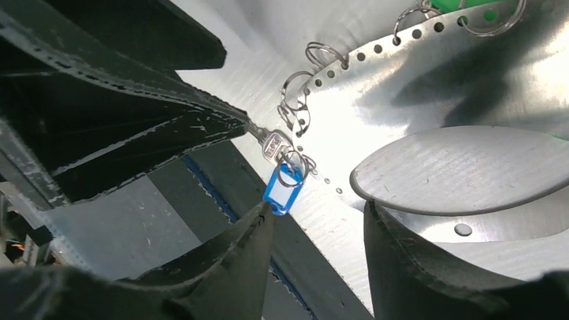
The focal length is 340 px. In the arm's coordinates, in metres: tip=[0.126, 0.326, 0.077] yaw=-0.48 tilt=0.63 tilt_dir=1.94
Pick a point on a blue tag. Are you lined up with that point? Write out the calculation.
Blue tag: pixel (281, 195)
Going straight down, the gripper lands at: (368, 156)
Offset right in the picture ~ -0.064 m
Offset up in the picture ~ -0.046 m
Picture right, in the arm's axes = (cos(yaw), sin(yaw)) = (cos(-0.48), sin(-0.48)) = (0.887, -0.462)
Picture up, in the arm's axes = (-sin(yaw), cos(yaw)) = (0.462, 0.887)
Move = offset right * picture right + offset up * picture up = -0.064 * (0.887, -0.462) + (-0.046) * (0.462, 0.887) = (-0.078, -0.011) m
Target = tip + move = (0.126, 0.326) + (-0.078, -0.011) = (0.048, 0.315) m
Length of the move = sqrt((-0.078)**2 + (-0.011)**2) = 0.079 m
Lined up (within 0.02 m)? 0.079 >= 0.02, so no
